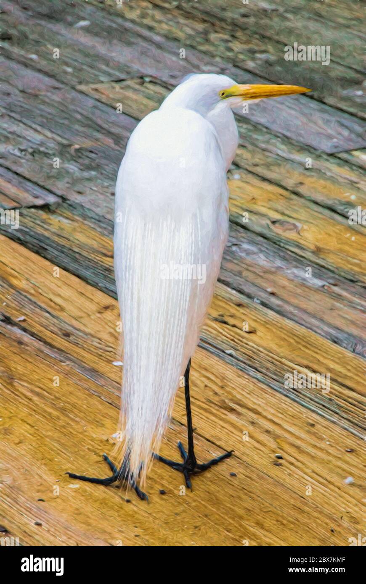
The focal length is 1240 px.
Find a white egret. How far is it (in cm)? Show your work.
Pixel: (171, 255)
Edge pixels: (136, 492), (203, 74)
Apparent span = √((203 − 136)² + (492 − 74)²) = 423 px
True span ≈ 57.0 cm
Distance from the camera = focal length × true span / apparent span = 1240 × 57.0 / 423 = 167.1 cm
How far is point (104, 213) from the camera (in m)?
2.443
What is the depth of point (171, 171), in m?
1.615
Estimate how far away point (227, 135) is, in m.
1.795
